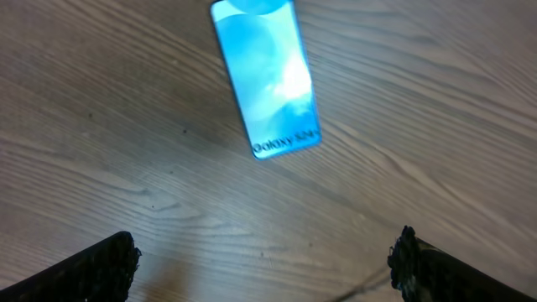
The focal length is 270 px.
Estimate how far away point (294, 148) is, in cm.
28.7
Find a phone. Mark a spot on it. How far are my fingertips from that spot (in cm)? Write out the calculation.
Where the fingertips would meet: at (266, 247), depth ≈ 9.5 cm
Phone: at (256, 25), depth ≈ 24.7 cm
Forward = object depth − fingertip depth = 24.7 − 9.5 = 15.2 cm
Right of the fingertips ≈ -1.1 cm
Down from the fingertips ≈ -14.8 cm
Total distance = √(forward² + right² + down²) = √(15.2² + (-1.1)² + (-14.8)²) = 21.2 cm
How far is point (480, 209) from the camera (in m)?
0.343
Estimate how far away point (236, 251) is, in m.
0.336
